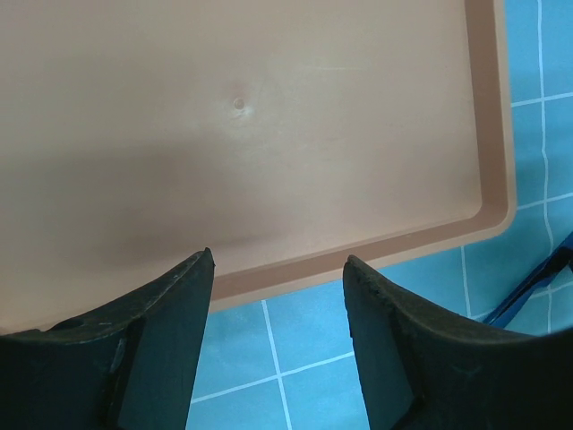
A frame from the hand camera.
What depth would a depth sensor at the camera report for pixel (427, 320) in millimetres? Leave out the unit. 80
Which has more distance from the camera: pixel (403, 90) or pixel (541, 107)? pixel (541, 107)
Estimate the distance from the camera to pixel (262, 62). I need it in millimetres. Leave out the unit. 207
What's the straight distance from pixel (427, 320) over to pixel (176, 54) in millimetres? Leave out the unit. 189
Determine the distance from pixel (262, 62) to pixel (541, 107). I need it in millimetres. Leave out the unit. 223
